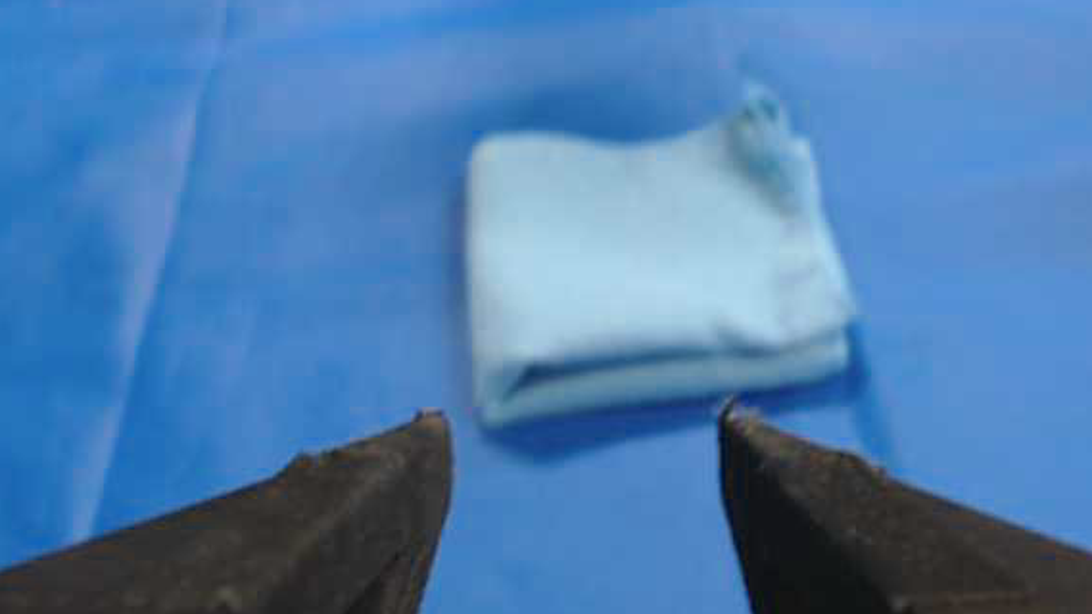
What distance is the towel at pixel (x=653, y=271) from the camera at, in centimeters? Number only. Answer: 46.6
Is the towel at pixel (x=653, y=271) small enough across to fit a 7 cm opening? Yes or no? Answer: No.
